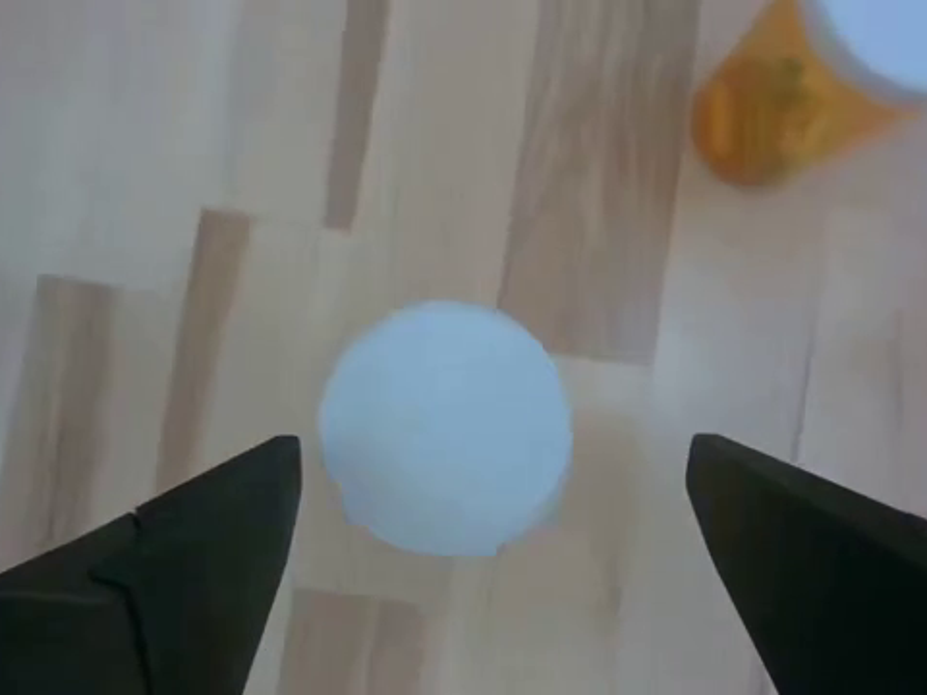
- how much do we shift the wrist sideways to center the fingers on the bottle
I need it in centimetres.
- right: 6.5 cm
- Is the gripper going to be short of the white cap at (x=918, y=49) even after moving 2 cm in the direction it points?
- yes
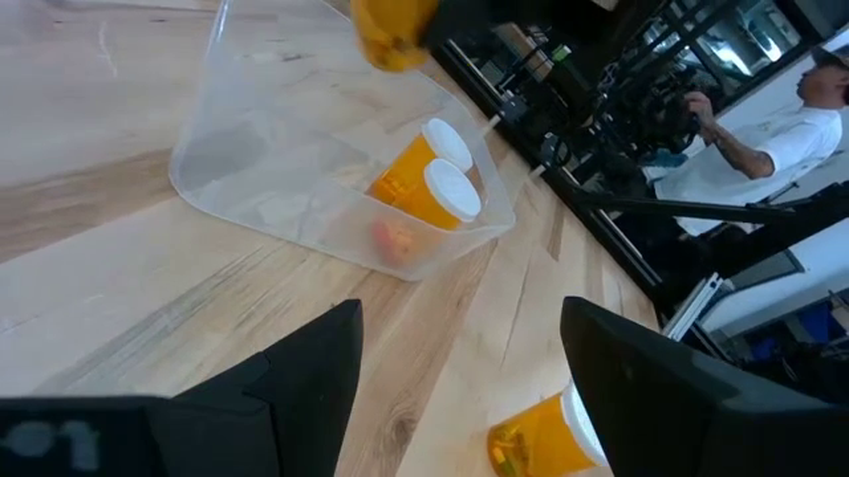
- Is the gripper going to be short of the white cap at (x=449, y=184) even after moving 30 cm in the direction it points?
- no
